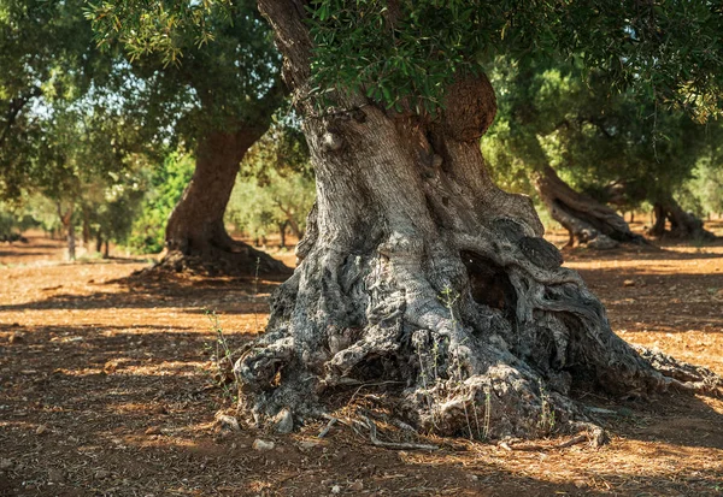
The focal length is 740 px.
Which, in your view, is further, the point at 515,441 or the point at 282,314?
the point at 282,314

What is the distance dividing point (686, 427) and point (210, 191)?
44.7ft

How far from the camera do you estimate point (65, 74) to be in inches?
525

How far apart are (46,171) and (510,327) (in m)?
14.0

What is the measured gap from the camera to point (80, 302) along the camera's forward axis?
47.6ft

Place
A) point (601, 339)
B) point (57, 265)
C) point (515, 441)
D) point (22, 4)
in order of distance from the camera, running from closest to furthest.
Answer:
point (515, 441) < point (601, 339) < point (22, 4) < point (57, 265)

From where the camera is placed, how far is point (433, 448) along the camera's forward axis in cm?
466

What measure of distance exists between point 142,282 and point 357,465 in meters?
13.5

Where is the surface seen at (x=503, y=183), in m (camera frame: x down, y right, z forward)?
(-2.12, 4.62, 24.22)

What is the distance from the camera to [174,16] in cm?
614

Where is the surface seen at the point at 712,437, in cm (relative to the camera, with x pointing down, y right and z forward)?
(126, 234, 495)

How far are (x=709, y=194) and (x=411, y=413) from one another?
4825 centimetres

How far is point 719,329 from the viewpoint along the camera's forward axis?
29.4ft

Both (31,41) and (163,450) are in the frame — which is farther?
(31,41)

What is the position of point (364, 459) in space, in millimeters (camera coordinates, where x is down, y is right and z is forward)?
(1289, 18, 4539)

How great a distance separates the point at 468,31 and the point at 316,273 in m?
2.21

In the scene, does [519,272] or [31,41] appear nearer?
[519,272]

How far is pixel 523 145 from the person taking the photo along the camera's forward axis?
827 inches

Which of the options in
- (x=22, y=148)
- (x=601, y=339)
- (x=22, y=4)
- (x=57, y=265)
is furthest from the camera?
(x=57, y=265)

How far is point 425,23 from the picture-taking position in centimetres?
480

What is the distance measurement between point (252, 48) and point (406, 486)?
12.0 meters

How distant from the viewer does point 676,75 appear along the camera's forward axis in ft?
15.5

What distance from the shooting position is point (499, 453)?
4.62m
